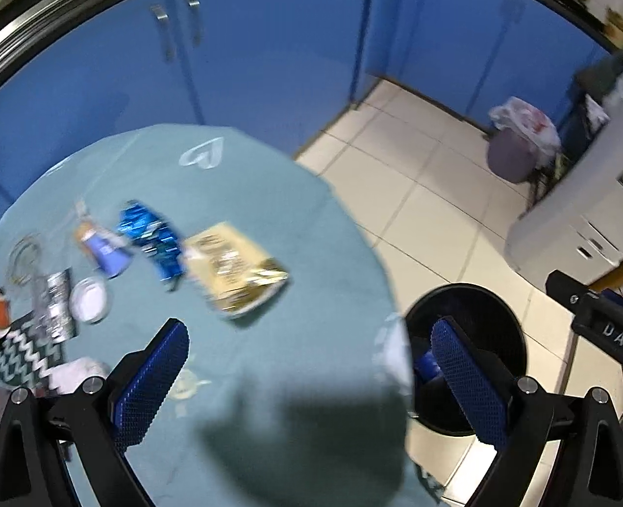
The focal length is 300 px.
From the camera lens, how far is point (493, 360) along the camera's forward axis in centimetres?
7.5

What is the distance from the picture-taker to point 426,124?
1186 mm

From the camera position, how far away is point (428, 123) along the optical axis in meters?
1.19

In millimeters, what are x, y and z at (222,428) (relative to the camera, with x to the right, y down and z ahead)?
(-63, 126, 185)

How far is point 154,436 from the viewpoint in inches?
6.94

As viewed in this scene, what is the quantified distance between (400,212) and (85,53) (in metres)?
0.95

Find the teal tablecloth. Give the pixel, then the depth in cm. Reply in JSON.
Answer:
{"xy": [221, 366], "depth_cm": 20.5}

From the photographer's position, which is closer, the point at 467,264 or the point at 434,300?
the point at 434,300

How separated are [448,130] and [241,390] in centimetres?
135.3

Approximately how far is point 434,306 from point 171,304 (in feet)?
1.22

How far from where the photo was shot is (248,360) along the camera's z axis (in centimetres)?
20.8

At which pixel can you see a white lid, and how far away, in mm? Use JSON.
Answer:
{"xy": [89, 301], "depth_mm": 212}

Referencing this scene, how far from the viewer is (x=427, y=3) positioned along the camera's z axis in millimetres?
845

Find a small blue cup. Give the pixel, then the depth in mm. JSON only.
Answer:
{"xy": [106, 253], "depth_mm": 234}

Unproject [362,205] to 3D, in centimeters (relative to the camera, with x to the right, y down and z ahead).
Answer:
(16.7, -15.6, 97.7)

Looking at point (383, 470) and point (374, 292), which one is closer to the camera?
point (383, 470)

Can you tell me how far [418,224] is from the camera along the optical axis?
95.9 cm

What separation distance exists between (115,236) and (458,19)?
4.372 ft

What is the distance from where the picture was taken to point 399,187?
1.02m

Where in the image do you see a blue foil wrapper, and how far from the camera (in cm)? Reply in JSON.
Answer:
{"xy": [151, 239], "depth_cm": 22.2}

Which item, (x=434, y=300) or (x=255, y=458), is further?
(x=434, y=300)

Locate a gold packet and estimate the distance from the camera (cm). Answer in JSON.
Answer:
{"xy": [236, 270], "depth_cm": 21.5}
